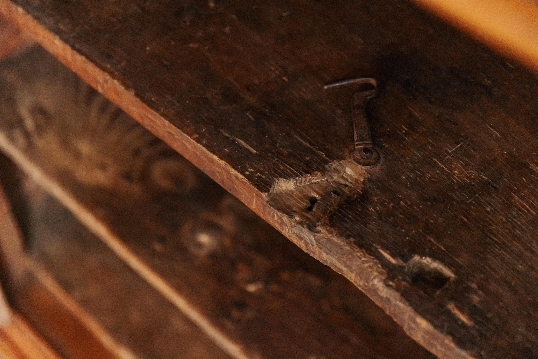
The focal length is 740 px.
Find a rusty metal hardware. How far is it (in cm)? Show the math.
Pixel: (361, 121)
Edges: (355, 77), (367, 168)
Size in the image = √((367 - 355)² + (168 - 77)²) = 92 px
Physical size ≈ 5.5 cm
Depth = focal length · physical size / size in the image = 740 · 5.5 / 92 = 44.2 cm
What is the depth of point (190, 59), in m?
0.483
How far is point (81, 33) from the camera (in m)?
0.488
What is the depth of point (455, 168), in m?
0.438
